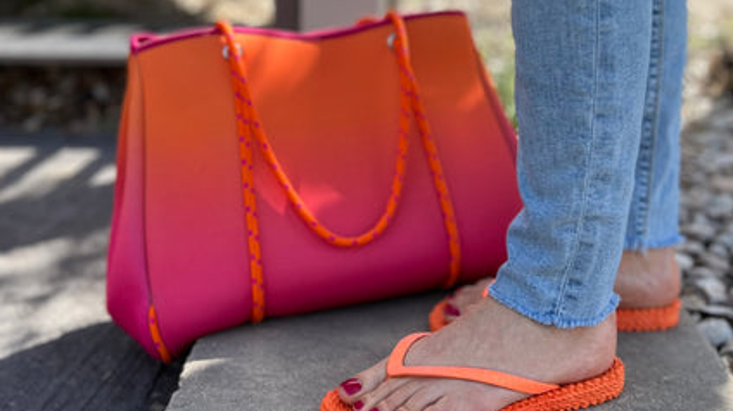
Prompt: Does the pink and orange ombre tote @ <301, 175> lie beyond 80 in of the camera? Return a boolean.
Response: False

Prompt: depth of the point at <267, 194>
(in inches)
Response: Looks like 54.1 in.

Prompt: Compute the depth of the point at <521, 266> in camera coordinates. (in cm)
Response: Close to 120.6 cm.

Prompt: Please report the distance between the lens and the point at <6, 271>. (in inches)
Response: Looks like 63.3 in.

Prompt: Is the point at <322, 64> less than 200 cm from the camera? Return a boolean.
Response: True

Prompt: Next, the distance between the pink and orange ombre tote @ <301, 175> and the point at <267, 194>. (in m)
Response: Around 0.040 m, point to point.

